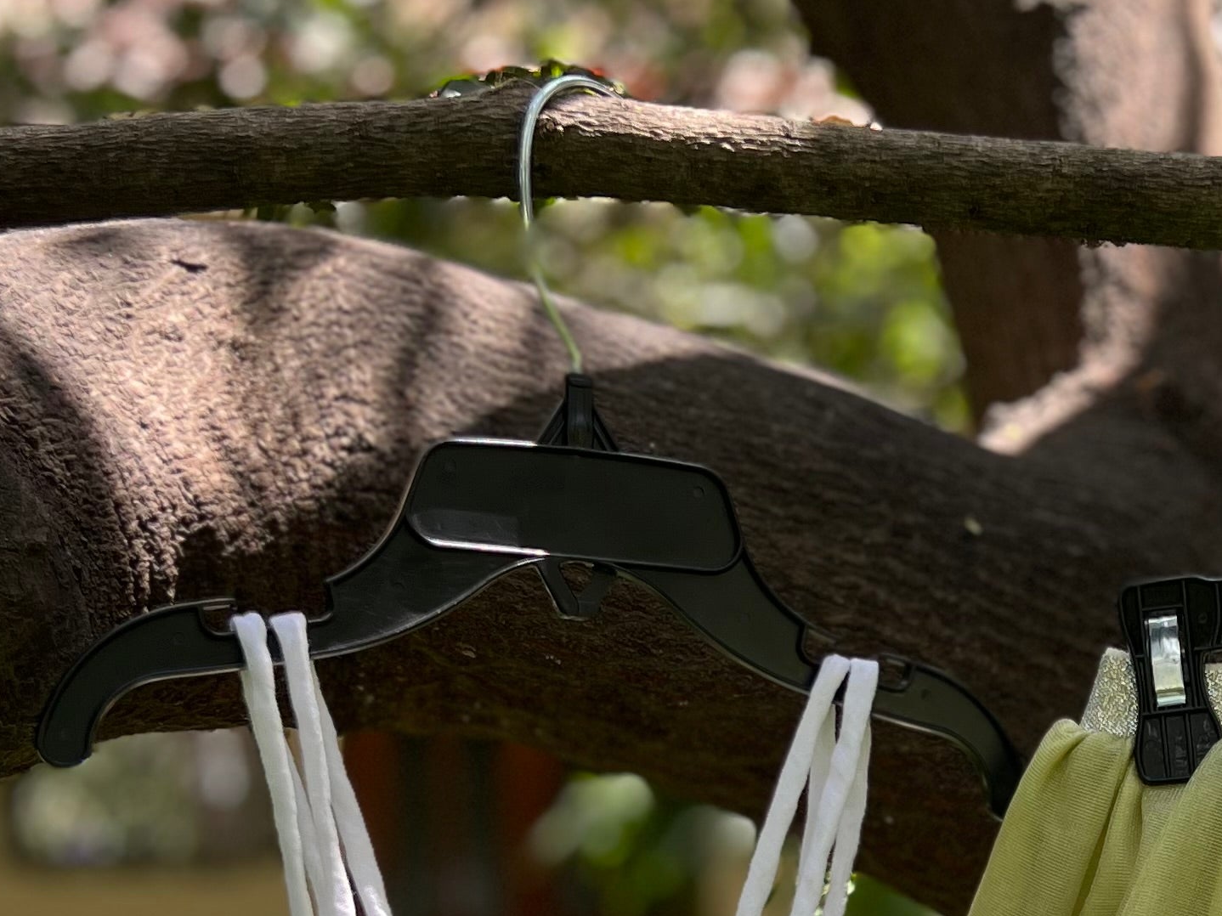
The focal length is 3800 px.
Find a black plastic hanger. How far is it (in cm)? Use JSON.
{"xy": [557, 538], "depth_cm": 115.7}
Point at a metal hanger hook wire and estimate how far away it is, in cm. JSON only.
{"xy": [530, 199], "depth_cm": 106.2}
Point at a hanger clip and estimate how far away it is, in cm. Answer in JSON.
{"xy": [1171, 671], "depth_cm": 115.3}
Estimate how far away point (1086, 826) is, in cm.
116.2
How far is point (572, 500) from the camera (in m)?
1.159
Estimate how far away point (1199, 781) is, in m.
1.142
